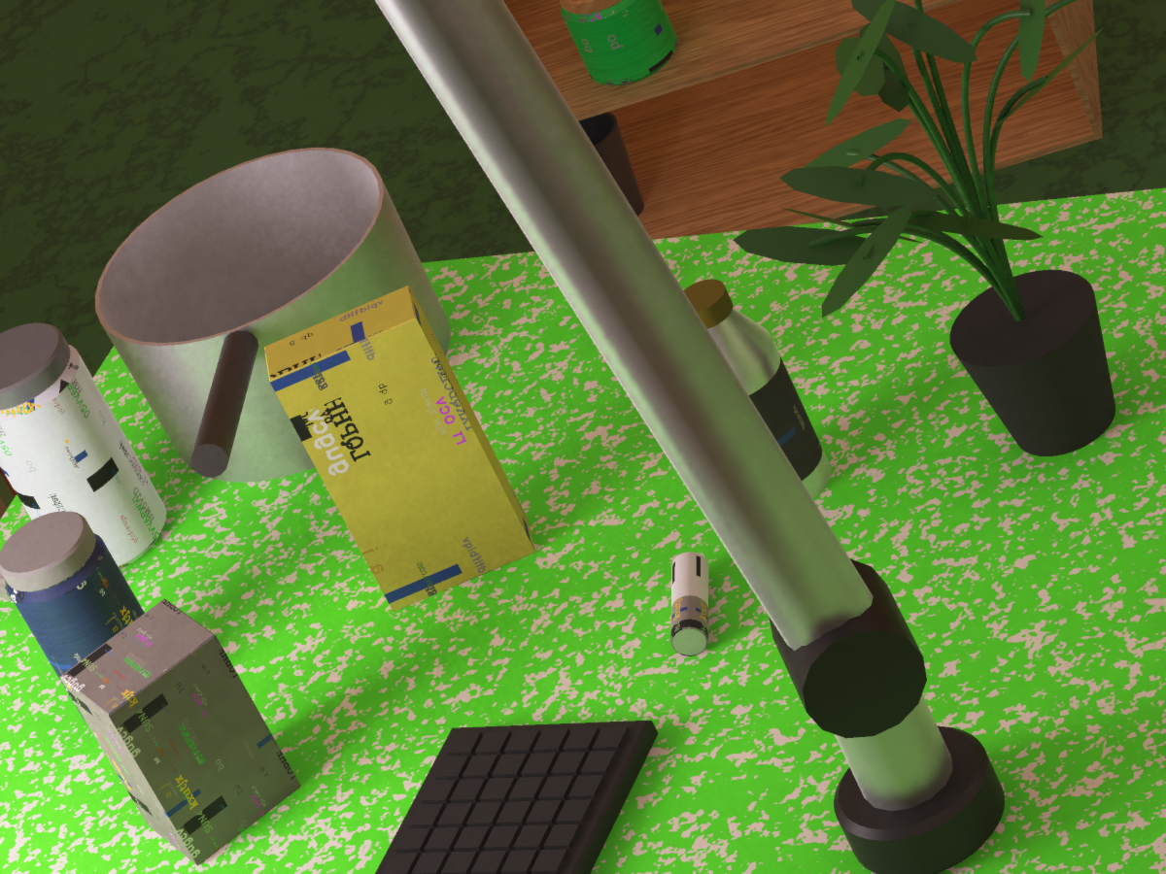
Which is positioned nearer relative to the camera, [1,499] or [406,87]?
[1,499]

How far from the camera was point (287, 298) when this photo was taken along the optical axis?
9.967 ft

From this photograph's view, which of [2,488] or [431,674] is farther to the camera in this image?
[2,488]

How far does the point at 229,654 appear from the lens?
2.758 meters

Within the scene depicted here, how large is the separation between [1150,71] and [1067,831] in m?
1.906

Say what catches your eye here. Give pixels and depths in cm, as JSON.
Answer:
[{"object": "jar", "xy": [71, 444], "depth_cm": 282.3}]

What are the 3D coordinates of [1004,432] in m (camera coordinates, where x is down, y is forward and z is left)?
(-0.002, 2.630, -0.241)

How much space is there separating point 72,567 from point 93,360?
1.819 meters

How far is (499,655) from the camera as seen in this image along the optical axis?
2650mm

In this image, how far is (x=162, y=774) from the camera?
2.570 m

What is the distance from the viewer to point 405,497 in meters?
2.684

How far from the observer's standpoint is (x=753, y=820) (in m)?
2.444

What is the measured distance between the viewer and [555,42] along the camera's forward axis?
4.229m

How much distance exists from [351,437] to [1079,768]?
511 mm

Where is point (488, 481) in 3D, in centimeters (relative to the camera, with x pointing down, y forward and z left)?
(2.6, 268.6, 5.5)

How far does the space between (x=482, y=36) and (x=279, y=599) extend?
0.772 m

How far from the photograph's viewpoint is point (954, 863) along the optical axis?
234.7 cm

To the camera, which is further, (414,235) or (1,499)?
(414,235)
